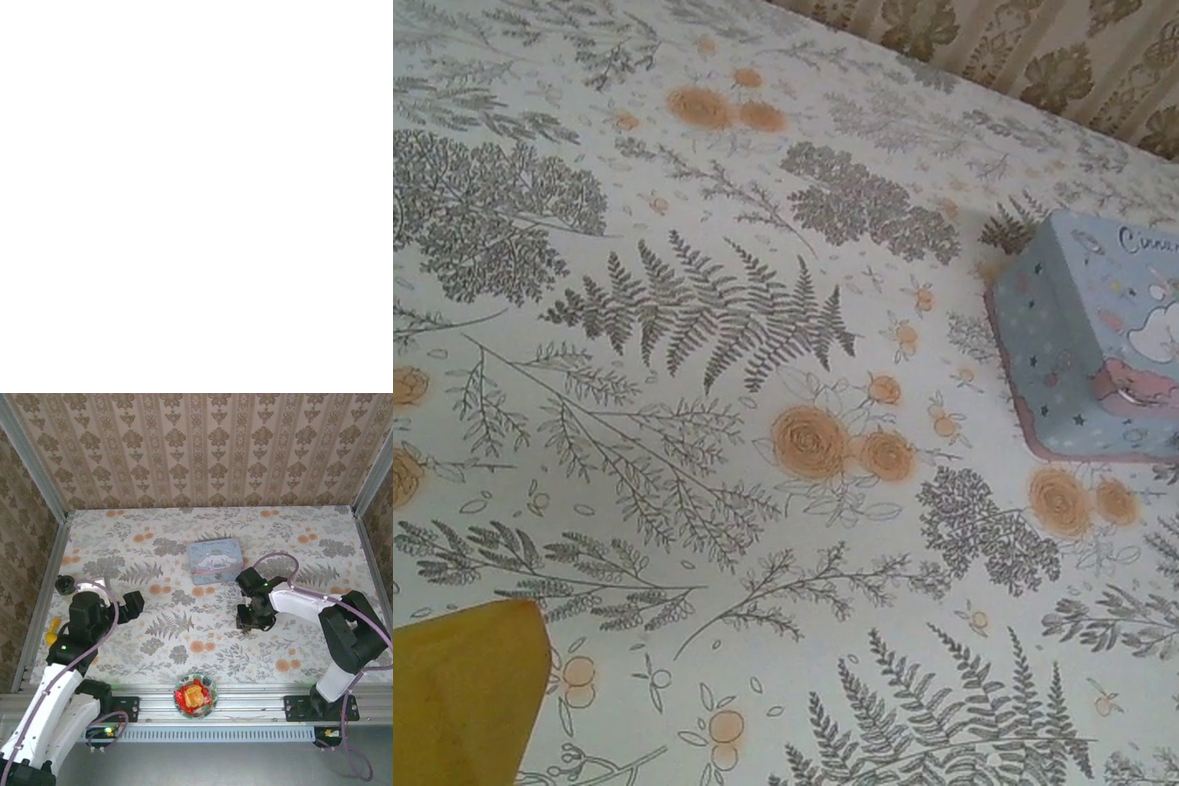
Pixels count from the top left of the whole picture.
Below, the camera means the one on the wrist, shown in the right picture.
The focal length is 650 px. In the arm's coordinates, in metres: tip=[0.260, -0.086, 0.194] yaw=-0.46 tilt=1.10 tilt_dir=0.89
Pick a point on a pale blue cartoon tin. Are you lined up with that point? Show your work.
Pale blue cartoon tin: at (1164, 348)
Going straight down, the gripper lands at: (669, 748)
Error right in the image ≈ 0.220 m
Error up in the image ≈ 0.188 m
Image right, in the arm's axes = (cos(yaw), sin(yaw)) = (cos(-0.46), sin(-0.46)) = (0.896, -0.444)
Image up, in the arm's axes = (-sin(yaw), cos(yaw)) = (0.444, 0.896)
Move = error right * image right + error up * image up = 0.220 * (0.896, -0.444) + 0.188 * (0.444, 0.896) = (0.281, 0.071) m
Goal = tip + move = (0.260, -0.086) + (0.281, 0.071) = (0.541, -0.015) m
Length of the move = sqrt(0.281^2 + 0.071^2) = 0.290 m
Lined up (within 0.02 m)? 0.290 >= 0.02, so no
